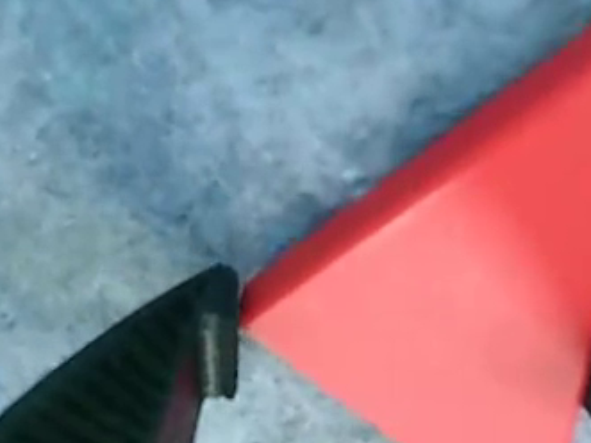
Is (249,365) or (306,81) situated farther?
(249,365)

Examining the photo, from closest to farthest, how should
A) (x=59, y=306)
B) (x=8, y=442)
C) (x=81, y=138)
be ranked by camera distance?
(x=8, y=442)
(x=81, y=138)
(x=59, y=306)

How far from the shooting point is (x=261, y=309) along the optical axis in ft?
0.370

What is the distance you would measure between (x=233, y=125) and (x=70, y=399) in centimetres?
3.8

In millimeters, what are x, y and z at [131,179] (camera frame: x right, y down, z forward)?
(-23, -6, 111)

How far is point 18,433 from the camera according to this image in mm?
89

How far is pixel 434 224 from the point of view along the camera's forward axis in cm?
9.9

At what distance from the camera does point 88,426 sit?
0.091 metres

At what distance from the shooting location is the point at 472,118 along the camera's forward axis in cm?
9.6

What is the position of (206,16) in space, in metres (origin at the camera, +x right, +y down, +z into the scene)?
(-0.011, -0.024, 0.094)

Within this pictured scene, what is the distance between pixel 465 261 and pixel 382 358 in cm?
2.1

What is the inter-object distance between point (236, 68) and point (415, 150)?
25mm

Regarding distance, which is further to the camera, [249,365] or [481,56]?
[249,365]

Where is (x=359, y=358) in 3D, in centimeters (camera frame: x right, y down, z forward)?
(0.9, 1.9, 11.6)

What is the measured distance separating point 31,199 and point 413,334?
5.7cm

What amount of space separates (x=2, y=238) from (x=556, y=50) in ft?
0.273

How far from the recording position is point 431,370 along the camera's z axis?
0.116 metres

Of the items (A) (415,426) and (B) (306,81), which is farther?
(A) (415,426)

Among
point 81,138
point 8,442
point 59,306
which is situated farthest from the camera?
point 59,306

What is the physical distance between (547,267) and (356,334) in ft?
0.090

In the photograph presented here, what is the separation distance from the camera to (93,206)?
0.116m

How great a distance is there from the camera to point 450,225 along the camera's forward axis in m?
0.099

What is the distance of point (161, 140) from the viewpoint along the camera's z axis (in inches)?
4.20
